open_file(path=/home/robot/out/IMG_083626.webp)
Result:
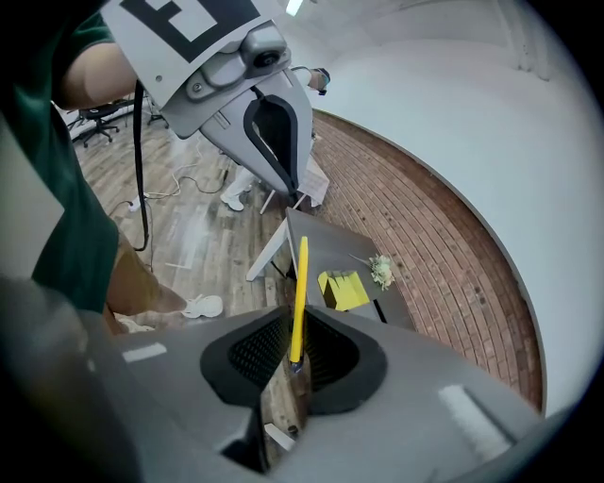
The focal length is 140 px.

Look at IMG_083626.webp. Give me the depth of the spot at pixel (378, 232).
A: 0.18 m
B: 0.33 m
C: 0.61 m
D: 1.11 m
D: 1.11 m
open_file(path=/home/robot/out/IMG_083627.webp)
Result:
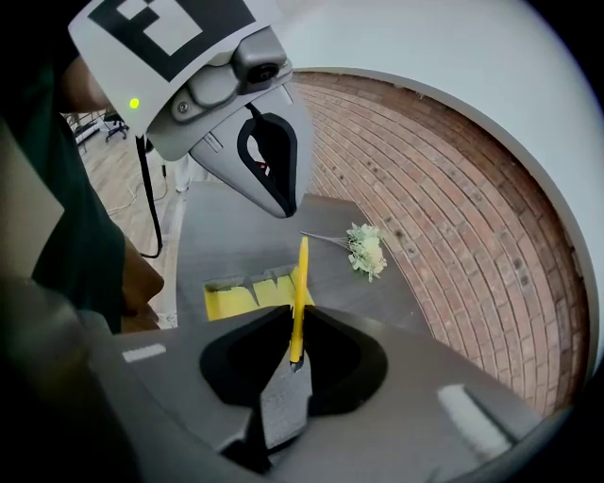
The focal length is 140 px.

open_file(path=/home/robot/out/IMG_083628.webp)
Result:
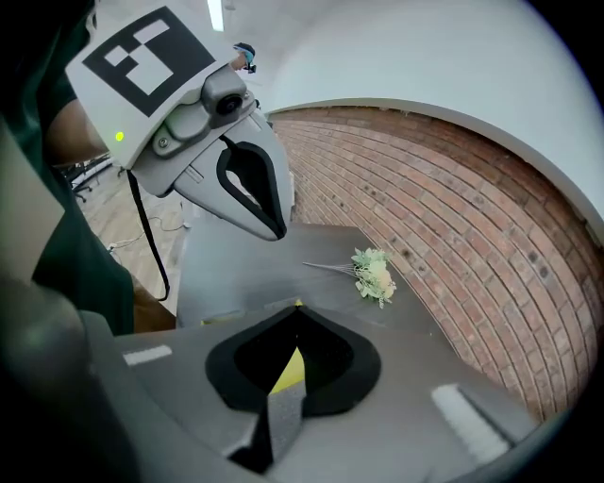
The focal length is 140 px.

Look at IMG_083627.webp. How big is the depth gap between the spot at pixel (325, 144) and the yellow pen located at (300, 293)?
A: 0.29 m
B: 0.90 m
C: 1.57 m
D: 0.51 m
B: 0.90 m
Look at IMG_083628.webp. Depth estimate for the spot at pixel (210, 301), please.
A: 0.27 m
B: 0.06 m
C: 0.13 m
A: 0.27 m
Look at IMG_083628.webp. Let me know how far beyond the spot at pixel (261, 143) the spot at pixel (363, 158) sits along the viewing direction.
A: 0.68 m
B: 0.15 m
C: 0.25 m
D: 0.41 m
A: 0.68 m
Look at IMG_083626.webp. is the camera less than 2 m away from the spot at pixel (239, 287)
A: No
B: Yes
B: Yes
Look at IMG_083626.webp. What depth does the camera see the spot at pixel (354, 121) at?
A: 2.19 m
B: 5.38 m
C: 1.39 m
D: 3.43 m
C: 1.39 m
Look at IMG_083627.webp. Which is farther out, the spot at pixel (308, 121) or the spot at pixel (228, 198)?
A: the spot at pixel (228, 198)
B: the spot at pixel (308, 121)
A: the spot at pixel (228, 198)
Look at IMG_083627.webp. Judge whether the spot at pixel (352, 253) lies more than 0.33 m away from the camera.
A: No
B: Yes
B: Yes
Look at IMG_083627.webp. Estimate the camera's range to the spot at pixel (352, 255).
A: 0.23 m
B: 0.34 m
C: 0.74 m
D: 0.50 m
D: 0.50 m
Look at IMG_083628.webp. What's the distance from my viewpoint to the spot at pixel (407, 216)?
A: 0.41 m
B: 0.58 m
B: 0.58 m
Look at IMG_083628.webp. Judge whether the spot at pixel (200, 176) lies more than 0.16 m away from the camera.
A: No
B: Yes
A: No
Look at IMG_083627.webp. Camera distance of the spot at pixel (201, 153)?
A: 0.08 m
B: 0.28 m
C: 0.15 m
A: 0.08 m
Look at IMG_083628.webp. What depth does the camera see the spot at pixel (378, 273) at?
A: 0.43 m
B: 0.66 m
A: 0.43 m
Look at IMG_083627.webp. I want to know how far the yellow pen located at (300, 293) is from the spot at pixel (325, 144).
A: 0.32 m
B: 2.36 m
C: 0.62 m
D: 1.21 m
D: 1.21 m
